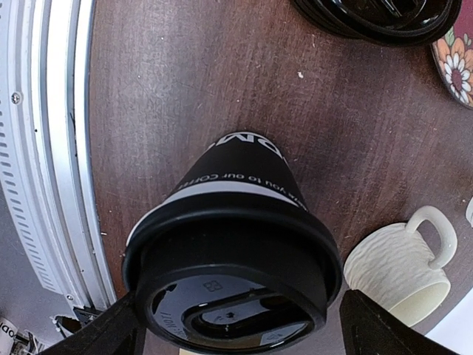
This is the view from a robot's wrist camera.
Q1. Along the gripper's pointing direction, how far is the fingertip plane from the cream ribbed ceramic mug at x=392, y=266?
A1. That'd be 80 millimeters.

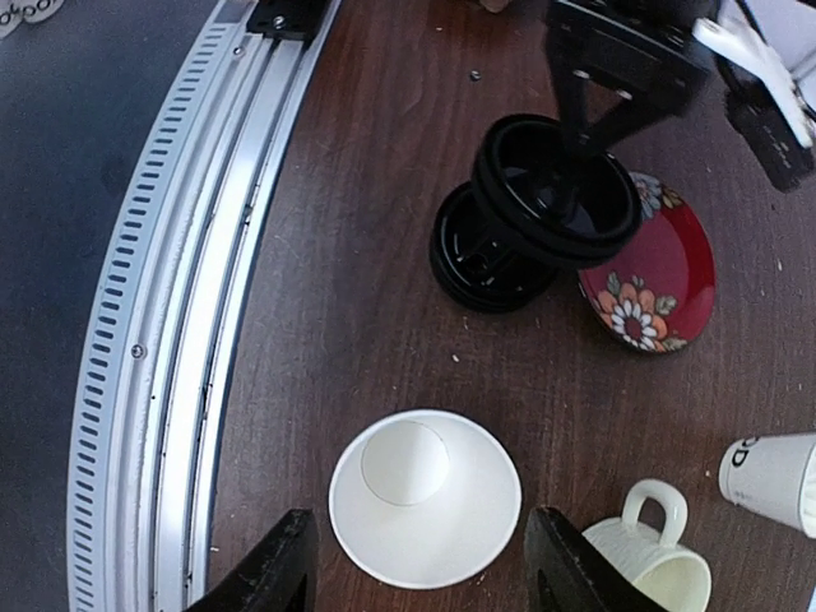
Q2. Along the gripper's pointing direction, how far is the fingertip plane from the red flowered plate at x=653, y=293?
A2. That'd be 242 millimeters.

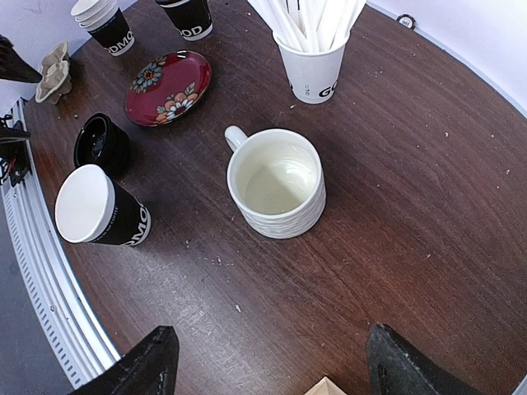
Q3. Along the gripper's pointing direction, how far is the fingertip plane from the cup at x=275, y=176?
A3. That'd be 239 millimeters.

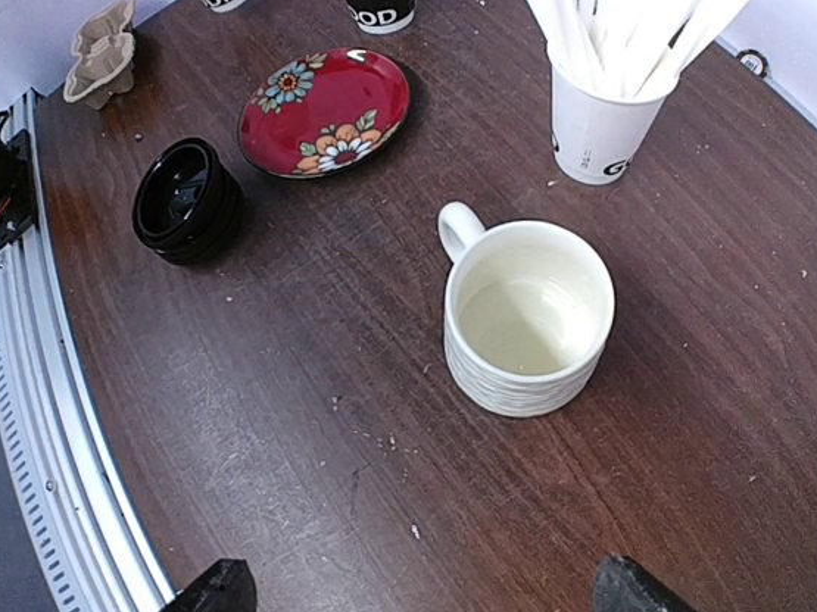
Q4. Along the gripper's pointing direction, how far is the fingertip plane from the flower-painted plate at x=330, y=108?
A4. That'd be 398 millimeters.

